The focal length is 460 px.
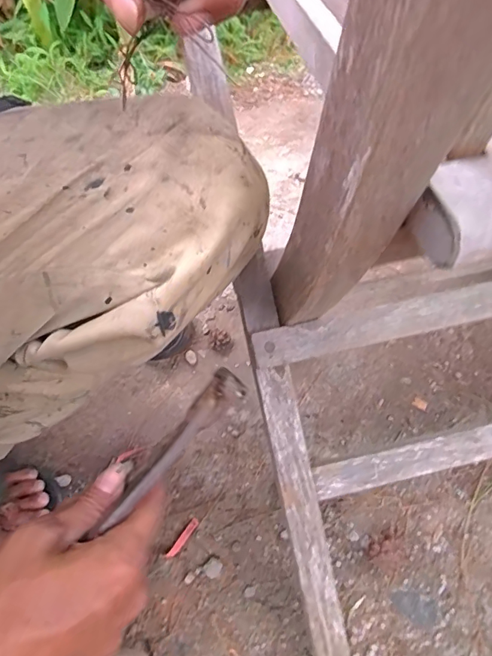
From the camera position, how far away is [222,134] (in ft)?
0.90

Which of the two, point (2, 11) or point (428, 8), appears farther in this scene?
point (2, 11)

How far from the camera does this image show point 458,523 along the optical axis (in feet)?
1.59

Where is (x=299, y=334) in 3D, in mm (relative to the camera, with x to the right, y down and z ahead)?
(43, 6, 367)

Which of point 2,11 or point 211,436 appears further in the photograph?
point 2,11

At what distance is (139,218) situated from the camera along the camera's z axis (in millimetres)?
263

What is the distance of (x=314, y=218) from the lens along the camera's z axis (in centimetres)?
22.1

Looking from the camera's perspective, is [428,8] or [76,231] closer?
[428,8]

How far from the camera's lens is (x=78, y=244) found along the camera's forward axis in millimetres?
264

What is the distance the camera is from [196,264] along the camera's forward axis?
26.9 cm

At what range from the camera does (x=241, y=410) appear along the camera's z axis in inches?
23.20

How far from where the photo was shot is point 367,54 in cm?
13.1

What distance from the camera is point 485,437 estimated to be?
0.41m

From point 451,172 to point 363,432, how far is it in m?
0.43

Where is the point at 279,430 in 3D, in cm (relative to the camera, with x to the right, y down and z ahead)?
(2.9, 8.7, 38.7)

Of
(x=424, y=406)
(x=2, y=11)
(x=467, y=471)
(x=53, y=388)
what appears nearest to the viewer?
(x=53, y=388)

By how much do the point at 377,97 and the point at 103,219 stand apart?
17.8 centimetres

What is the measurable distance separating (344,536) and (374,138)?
17.68 inches

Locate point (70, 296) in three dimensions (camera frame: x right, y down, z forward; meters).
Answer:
(-0.105, -0.019, 0.273)

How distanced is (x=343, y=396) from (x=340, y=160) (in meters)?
0.47

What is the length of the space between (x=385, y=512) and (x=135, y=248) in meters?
0.40

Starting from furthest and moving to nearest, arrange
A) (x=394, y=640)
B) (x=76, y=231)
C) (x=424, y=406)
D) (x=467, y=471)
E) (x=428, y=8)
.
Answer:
(x=424, y=406) > (x=467, y=471) > (x=394, y=640) > (x=76, y=231) > (x=428, y=8)

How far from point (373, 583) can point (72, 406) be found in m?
0.34
